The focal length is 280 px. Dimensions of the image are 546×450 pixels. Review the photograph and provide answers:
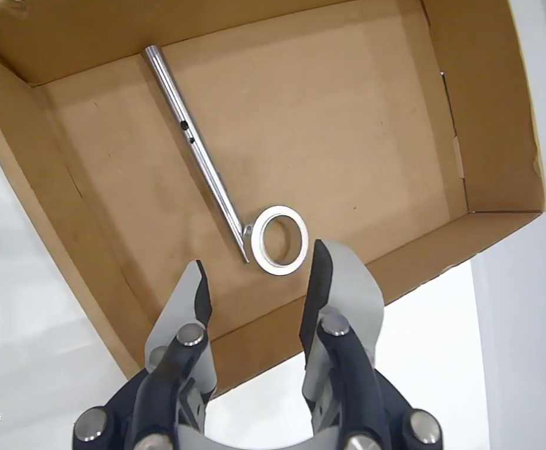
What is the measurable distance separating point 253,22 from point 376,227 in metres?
0.19

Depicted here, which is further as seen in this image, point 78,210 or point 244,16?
point 244,16

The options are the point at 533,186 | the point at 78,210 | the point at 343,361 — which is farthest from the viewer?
the point at 533,186

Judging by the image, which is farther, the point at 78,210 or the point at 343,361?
the point at 78,210

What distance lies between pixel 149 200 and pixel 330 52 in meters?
0.18

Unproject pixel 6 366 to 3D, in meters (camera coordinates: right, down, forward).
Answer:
(-0.182, 0.096, 0.171)

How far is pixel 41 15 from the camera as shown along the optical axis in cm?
13.1

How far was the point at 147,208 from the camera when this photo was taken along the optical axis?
0.20 metres

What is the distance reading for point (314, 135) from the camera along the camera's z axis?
23.7 cm

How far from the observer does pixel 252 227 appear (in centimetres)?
20.4

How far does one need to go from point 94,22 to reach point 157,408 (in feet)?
0.61

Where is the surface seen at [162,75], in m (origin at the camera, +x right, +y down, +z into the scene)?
(-0.074, -0.096, 0.191)

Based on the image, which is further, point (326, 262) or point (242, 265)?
point (242, 265)

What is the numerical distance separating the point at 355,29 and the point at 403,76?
59 mm

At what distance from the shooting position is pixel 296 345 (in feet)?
0.58

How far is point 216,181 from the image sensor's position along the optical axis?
0.20 meters

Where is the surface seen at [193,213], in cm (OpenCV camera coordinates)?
(-6.0, -0.4, 20.8)

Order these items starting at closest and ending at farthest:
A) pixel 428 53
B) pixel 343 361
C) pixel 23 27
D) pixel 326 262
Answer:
1. pixel 343 361
2. pixel 326 262
3. pixel 23 27
4. pixel 428 53

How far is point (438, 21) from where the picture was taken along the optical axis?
249 mm

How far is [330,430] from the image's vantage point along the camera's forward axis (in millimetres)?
58

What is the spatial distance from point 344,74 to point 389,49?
0.05 meters

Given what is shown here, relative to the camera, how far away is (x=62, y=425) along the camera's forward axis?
0.18 meters

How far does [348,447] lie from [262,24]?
0.843 feet
